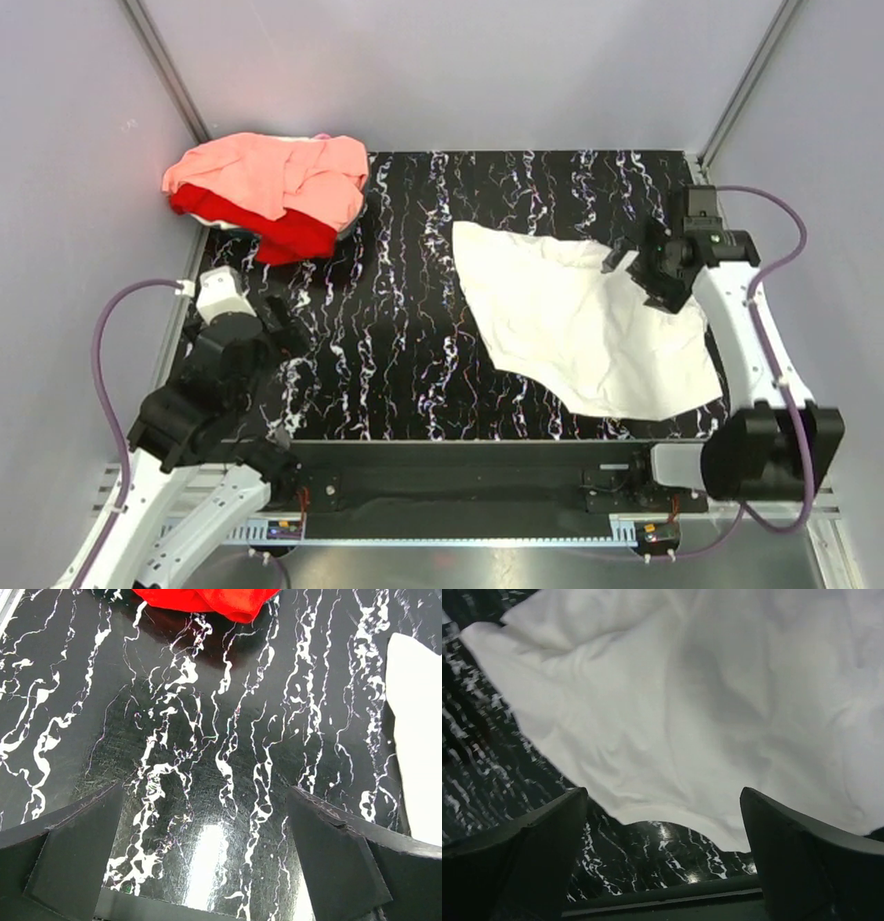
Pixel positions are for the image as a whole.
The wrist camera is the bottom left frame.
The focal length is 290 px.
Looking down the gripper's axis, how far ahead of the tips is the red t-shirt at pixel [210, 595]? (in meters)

Approx. 0.292 m.

